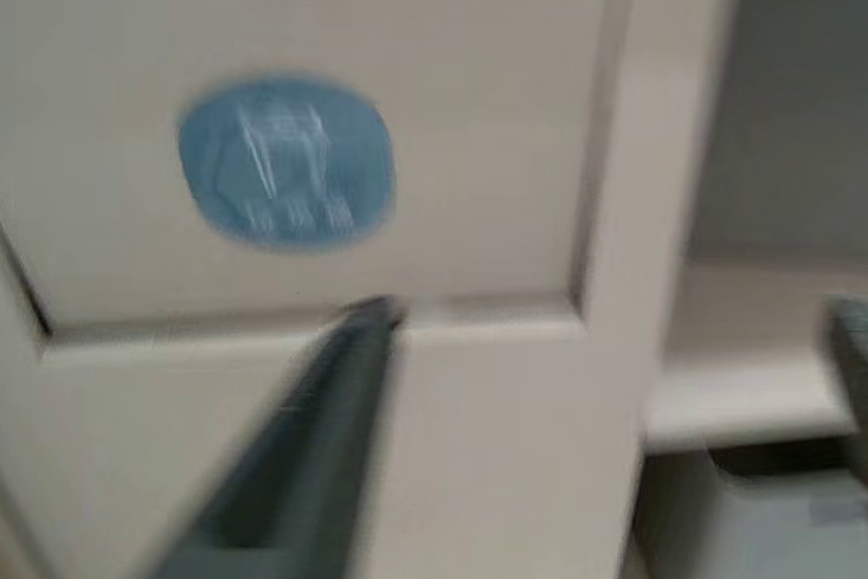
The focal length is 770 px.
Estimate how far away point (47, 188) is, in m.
0.36
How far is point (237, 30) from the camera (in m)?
0.33
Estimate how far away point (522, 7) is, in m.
0.35
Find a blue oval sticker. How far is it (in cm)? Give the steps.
Pixel: (287, 156)
Opposite edges: (184, 176), (390, 150)
Span in the image = sqrt((390 - 184)^2 + (176 - 150)^2) = 208 px
True span: about 9.9 cm
Distance from the camera = focal length * true span / span in the image = 770 * 9.9 / 208 = 36.6 cm
